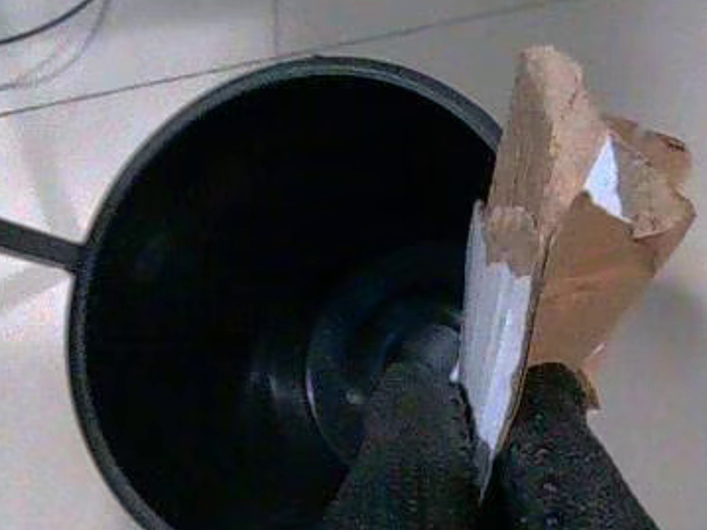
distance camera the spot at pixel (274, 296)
594 millimetres
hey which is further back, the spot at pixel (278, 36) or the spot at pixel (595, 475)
the spot at pixel (278, 36)
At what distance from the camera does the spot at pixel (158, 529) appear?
393 millimetres
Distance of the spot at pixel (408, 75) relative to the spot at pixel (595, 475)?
340 millimetres
